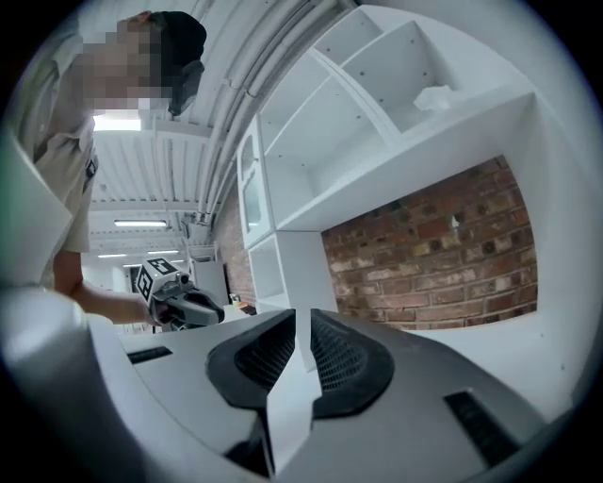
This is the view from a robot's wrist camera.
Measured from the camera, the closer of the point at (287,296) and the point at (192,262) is the point at (287,296).
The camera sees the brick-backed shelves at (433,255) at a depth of 37 centimeters.
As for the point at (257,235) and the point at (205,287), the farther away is the point at (205,287).
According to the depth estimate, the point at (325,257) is 59 centimeters from the camera.
